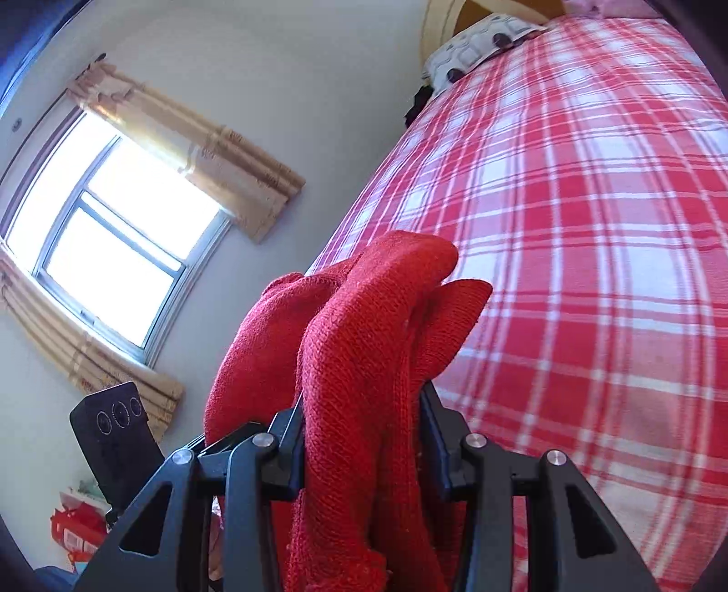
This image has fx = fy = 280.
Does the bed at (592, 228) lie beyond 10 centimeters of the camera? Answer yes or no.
Yes.

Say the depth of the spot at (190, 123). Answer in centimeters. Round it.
Roughly 97 centimeters.

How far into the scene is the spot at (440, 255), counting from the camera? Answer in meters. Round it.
It's 0.12 meters away.

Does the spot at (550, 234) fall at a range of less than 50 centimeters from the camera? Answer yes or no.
Yes.

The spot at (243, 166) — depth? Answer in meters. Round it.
Around 1.16 meters.

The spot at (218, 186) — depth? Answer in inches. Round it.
45 inches from the camera.

